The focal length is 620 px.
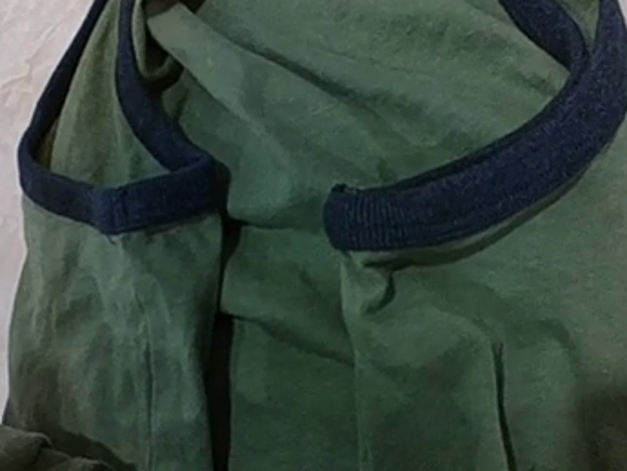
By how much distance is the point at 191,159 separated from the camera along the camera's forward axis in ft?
0.71

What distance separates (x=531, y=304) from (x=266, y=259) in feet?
0.28

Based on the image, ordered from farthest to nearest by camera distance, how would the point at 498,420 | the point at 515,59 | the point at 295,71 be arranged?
the point at 295,71 → the point at 515,59 → the point at 498,420

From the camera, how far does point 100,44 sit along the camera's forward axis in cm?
24.7

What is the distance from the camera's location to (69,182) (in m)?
0.23

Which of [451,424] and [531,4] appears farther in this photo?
[531,4]

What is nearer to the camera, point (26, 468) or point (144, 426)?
point (26, 468)

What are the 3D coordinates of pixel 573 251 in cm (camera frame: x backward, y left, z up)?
(-15.9, -7.1, -0.4)

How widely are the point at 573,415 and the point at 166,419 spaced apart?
0.13 m

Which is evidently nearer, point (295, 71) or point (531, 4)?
point (531, 4)

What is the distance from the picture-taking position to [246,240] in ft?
0.68

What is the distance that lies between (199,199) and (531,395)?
0.12 meters

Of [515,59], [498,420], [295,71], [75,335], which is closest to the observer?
[498,420]

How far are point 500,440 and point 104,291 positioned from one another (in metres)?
0.15

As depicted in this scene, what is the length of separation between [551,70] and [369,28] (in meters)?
0.06

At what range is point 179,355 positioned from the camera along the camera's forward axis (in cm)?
19.4

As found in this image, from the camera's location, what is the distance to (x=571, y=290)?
0.16 metres

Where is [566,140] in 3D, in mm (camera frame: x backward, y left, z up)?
(-158, -68, 27)

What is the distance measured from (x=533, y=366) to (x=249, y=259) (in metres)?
0.10

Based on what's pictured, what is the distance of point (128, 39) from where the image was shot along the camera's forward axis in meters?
0.23

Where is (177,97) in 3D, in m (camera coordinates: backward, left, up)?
(-0.234, 0.053, 0.054)

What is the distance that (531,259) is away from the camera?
16.3 cm

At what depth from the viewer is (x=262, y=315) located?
0.20m
